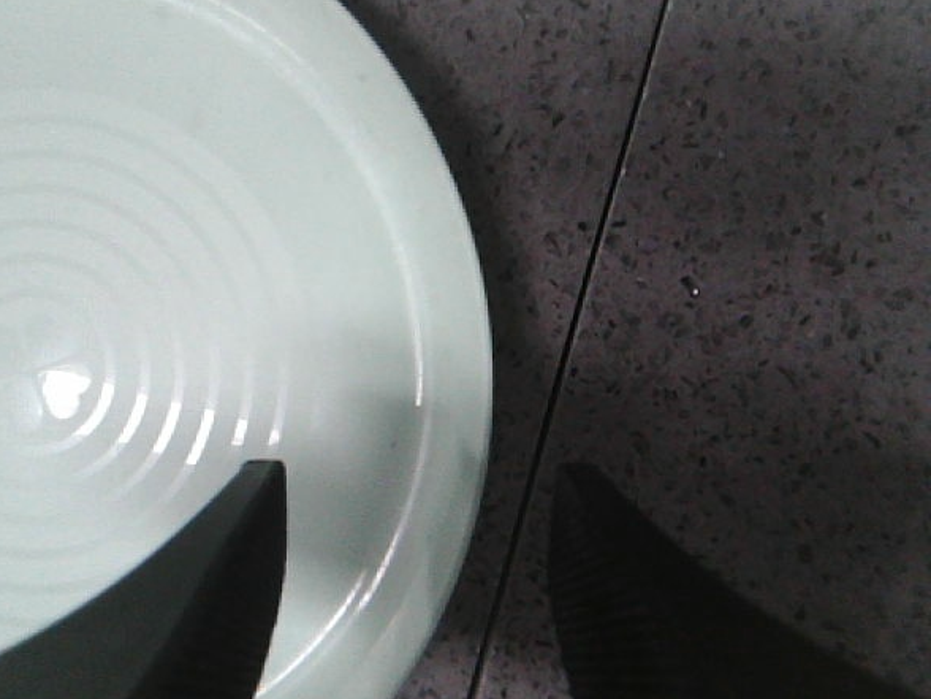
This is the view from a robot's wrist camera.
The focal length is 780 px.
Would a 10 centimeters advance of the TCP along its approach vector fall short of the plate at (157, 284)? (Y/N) N
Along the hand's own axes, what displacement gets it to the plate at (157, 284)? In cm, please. Left by 5.2 centimeters, up by 2.2 centimeters, forward by 4.8 centimeters
